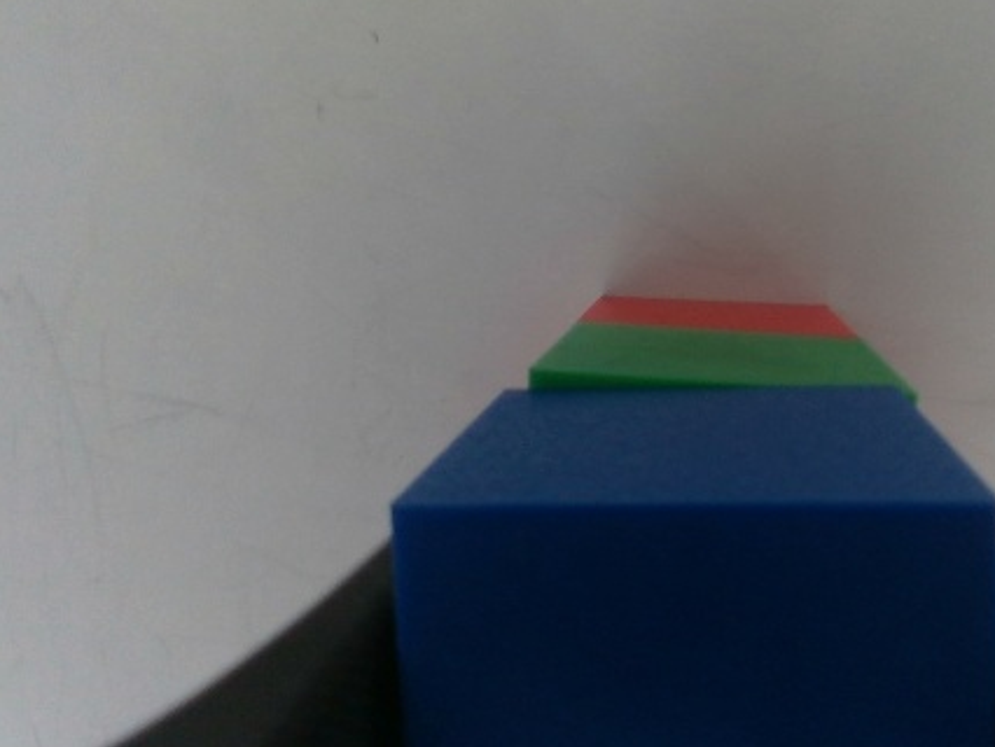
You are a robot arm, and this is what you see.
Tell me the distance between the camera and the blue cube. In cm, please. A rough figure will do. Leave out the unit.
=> 10
